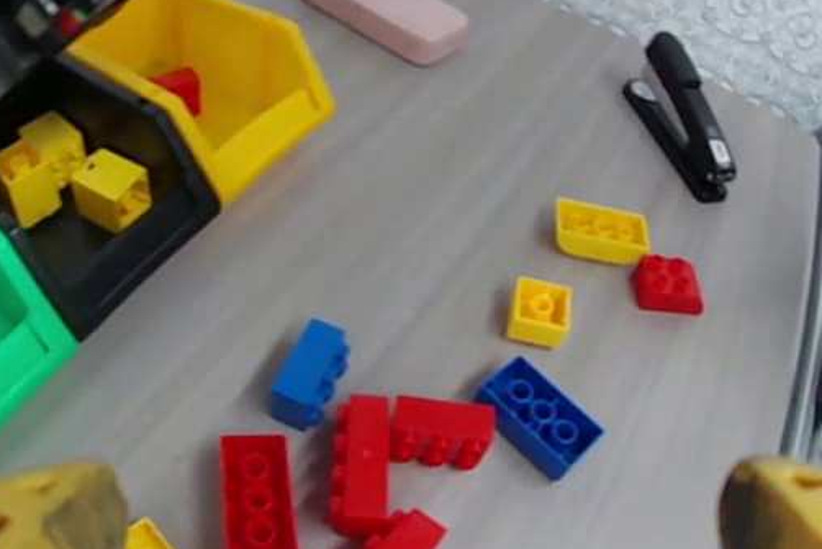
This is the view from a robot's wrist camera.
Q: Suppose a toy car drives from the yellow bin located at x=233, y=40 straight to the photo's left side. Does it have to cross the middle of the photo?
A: no
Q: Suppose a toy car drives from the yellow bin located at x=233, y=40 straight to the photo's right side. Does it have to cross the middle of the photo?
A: yes
